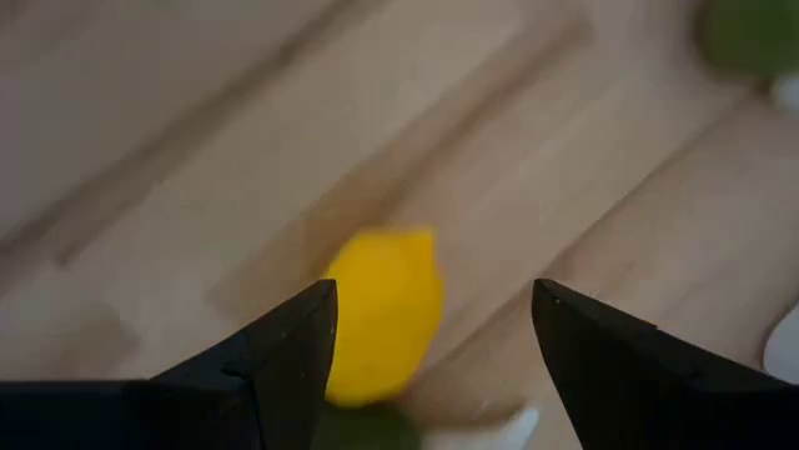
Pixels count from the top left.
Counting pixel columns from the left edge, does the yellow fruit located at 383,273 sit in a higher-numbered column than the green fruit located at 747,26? no
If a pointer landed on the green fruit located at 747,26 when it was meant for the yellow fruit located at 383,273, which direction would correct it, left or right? left
